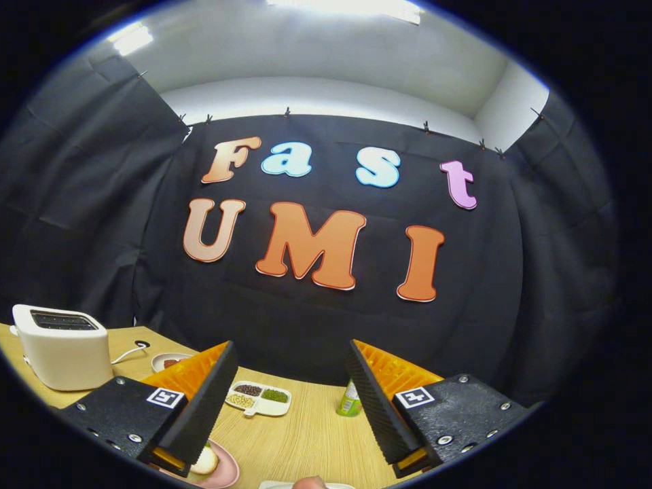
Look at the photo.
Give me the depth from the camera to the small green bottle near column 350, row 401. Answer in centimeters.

about 37.7 cm

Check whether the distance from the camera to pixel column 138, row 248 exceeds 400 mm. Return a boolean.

true

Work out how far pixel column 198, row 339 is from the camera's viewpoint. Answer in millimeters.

about 748 mm

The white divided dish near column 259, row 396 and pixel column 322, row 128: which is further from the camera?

pixel column 322, row 128

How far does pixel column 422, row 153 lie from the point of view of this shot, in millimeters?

about 973 mm

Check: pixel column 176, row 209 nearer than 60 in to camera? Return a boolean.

true

